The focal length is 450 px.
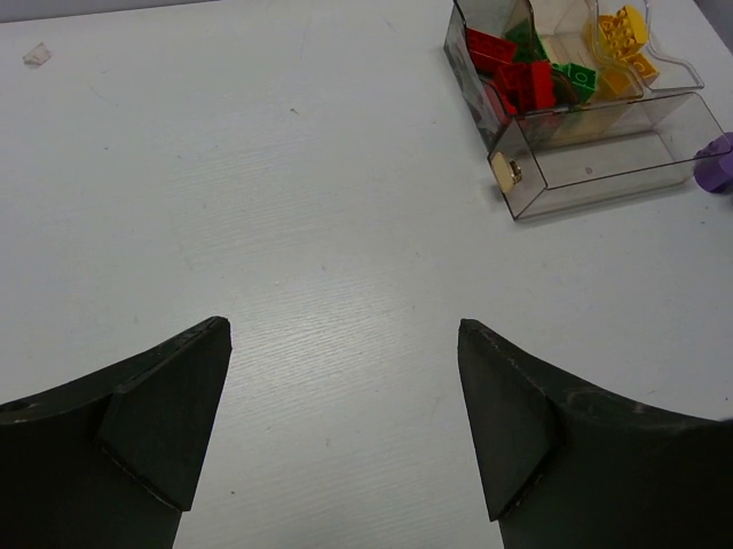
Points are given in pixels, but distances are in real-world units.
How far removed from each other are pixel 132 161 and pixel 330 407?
0.298 metres

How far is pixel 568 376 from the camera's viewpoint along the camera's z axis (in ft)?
0.311

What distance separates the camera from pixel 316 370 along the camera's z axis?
0.383 m

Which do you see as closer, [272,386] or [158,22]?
[272,386]

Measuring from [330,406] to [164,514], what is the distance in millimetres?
279

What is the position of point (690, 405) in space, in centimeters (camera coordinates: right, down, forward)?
(30.8, 11.8, 41.3)

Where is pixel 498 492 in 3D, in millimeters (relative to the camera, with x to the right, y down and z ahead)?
(33, 50, 105)

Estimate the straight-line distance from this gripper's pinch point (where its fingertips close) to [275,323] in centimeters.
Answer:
25.3

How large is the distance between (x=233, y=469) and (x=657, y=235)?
477 mm

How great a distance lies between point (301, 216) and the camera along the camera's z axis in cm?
43.0

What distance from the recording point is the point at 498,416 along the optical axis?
10.5cm

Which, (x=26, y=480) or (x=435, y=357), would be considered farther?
(x=435, y=357)

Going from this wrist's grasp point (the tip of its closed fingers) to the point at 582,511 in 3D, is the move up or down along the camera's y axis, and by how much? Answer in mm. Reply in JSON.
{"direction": "down", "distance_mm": 19}

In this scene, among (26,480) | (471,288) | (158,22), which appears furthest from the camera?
(158,22)

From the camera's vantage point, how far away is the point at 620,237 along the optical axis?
0.467 meters

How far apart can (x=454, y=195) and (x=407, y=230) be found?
67 millimetres

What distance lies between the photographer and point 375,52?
512mm

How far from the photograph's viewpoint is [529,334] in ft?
1.370

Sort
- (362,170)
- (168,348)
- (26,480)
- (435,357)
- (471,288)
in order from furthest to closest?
(362,170) → (471,288) → (435,357) → (168,348) → (26,480)

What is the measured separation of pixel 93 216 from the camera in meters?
0.405

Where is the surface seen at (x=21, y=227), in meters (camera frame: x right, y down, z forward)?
(-0.298, -0.046, 0.393)

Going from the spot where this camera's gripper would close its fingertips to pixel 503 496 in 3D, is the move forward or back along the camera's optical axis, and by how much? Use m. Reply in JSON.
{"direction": "back", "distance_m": 0.048}

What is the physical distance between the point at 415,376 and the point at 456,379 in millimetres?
37

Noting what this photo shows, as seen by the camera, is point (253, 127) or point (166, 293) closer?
point (166, 293)

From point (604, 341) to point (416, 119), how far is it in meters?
0.295

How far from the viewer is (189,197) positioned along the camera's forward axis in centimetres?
42.3

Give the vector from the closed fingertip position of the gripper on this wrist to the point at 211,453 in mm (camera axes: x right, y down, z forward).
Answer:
(-110, 121, 202)
